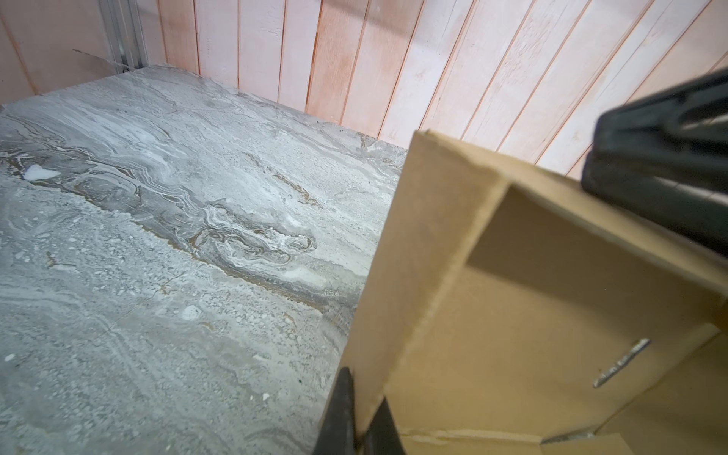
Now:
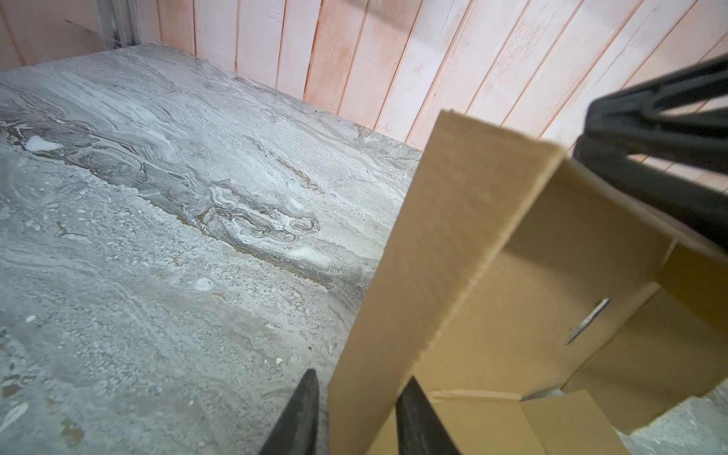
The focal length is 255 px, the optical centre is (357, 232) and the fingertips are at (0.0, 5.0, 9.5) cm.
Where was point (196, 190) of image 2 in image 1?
[190, 212]
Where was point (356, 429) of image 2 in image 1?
out of view
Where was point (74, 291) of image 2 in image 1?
[57, 325]
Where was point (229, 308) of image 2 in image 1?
[215, 338]
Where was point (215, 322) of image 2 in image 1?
[200, 355]
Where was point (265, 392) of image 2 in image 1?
[249, 433]
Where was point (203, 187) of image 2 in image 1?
[198, 209]
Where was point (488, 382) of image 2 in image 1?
[499, 418]
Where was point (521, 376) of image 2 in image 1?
[540, 418]
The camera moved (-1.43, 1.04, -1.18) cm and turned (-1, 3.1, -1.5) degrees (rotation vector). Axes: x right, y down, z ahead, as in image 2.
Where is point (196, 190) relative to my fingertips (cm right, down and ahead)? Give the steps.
In image 1: (190, 212)
Lens distortion: small
Corrected for the turn = (190, 212) rotated by (1, -3.1, 1.5) degrees = (170, 202)
Shift in x = 170 − 196 = -26 px
Pixels from centre = 170 − 357 = -187 px
Depth = (focal length × move right − pixels from centre × move ahead) ÷ shift = (255 × (-1.43) − (-187) × (-1.18)) ÷ (-26) = (-364.65 − 220.66) ÷ (-26) = -585.31 ÷ (-26) = 22.5 cm
Right of the camera ≈ -14.2 cm
Down from the camera ≈ -3.4 cm
Offset = (right, down, depth) − fingertips = (-14.2, -3.4, 22.5) − (0.0, 5.0, 9.5) = (-14.2, -8.4, 13.0) cm
If I closed now, would that point be between the fingertips? no
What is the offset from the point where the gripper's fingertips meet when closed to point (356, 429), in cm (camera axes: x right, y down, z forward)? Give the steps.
In image 1: out of view, so can't triangulate
Estimated depth ≈ 10.2 cm
Right of the camera ≈ 0.0 cm
Down from the camera ≈ 7.4 cm
Offset = (right, down, depth) − fingertips = (0.0, 7.4, 10.2) − (0.0, 5.0, 9.5) = (0.0, 2.4, 0.7) cm
If I closed now, would that point be between the fingertips? no
